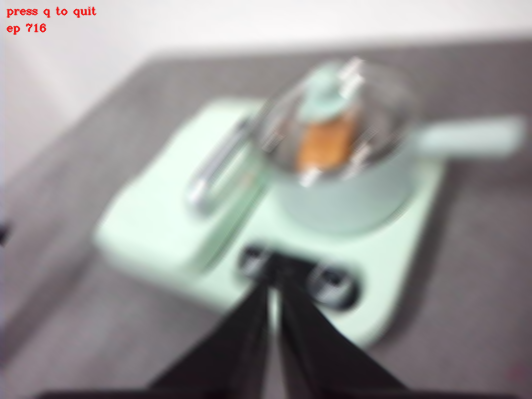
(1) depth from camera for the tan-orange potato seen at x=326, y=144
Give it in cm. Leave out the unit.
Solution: 35.7
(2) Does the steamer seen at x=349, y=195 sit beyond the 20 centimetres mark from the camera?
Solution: Yes.
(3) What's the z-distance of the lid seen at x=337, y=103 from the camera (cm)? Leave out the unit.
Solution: 34.1
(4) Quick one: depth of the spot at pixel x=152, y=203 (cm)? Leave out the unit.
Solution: 45.0
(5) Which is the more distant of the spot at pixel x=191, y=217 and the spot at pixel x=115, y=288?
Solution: spot at pixel x=115, y=288
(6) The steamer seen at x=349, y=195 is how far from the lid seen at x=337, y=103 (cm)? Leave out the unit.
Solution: 8.5
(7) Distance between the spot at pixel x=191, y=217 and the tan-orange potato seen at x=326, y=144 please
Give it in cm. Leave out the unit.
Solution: 16.8
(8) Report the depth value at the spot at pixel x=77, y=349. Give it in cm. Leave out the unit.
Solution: 44.6
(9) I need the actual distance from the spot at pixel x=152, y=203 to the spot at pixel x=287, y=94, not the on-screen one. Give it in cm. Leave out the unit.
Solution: 20.4
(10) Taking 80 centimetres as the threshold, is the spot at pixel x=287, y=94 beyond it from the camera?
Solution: No.
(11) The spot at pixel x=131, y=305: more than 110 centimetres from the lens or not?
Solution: No.
